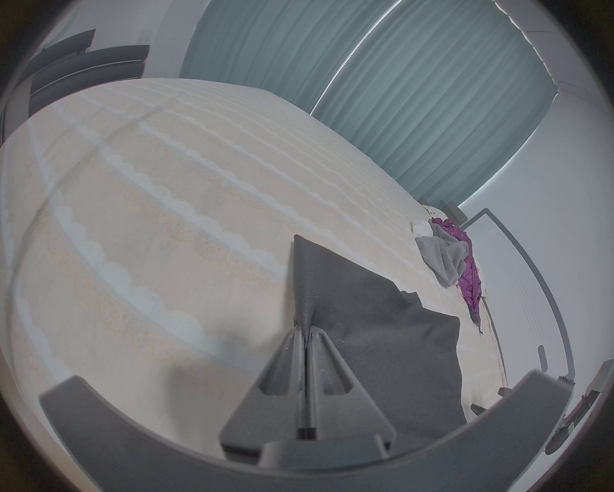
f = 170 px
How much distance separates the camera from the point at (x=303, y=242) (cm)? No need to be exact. 16
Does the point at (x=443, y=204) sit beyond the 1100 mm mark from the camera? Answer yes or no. Yes
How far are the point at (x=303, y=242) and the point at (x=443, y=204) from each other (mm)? 1999
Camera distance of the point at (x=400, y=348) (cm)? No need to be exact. 15
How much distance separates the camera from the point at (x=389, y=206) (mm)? 480
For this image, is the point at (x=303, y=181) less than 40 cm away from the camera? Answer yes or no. Yes
